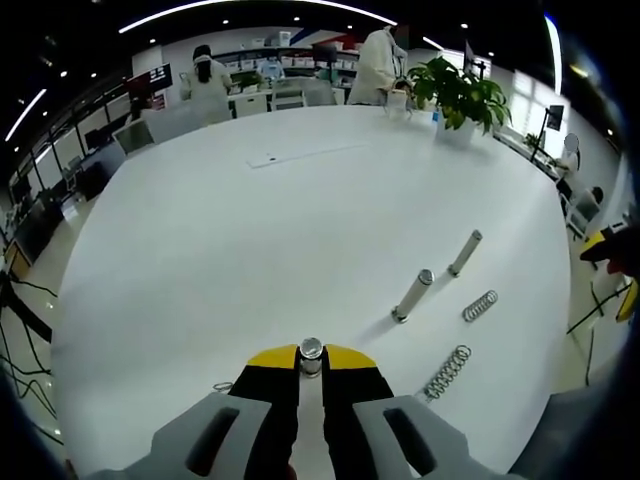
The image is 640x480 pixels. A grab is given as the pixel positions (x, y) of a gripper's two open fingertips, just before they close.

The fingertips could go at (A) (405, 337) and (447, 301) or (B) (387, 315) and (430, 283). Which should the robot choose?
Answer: B

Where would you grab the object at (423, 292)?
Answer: [[393, 275], [431, 325]]

